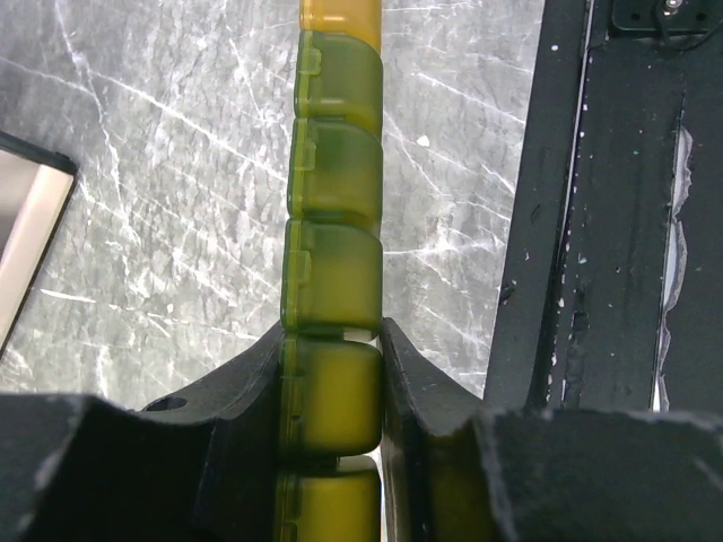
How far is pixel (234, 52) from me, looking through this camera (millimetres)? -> Somewhere near 393 mm.
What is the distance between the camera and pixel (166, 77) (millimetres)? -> It's roughly 406 mm from the lens.
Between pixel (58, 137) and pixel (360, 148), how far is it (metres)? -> That's roughly 0.434 m.
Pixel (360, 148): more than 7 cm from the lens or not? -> Yes.
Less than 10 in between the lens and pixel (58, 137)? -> No.
